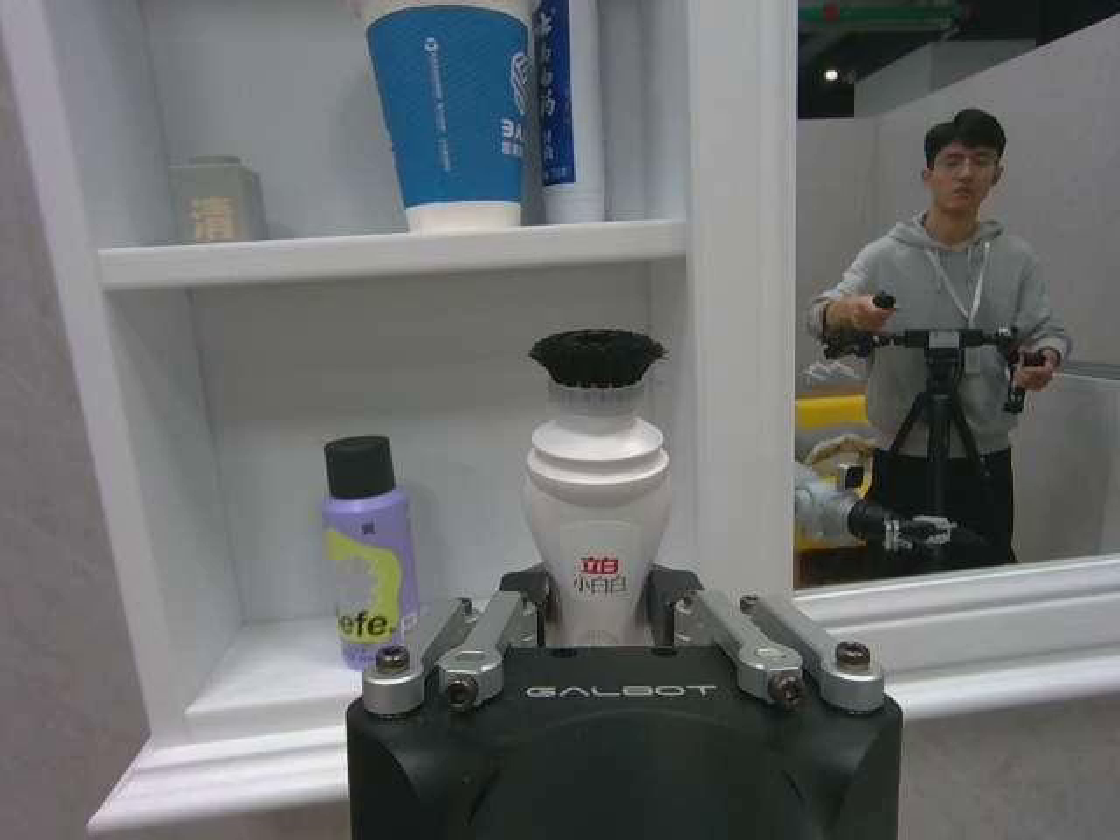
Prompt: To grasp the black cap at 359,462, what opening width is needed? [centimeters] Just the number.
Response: 2.7

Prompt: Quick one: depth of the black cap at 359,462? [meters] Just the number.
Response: 0.302

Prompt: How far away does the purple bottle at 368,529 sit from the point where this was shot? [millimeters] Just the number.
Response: 306

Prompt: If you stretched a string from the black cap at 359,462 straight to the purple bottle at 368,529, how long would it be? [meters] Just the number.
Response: 0.030

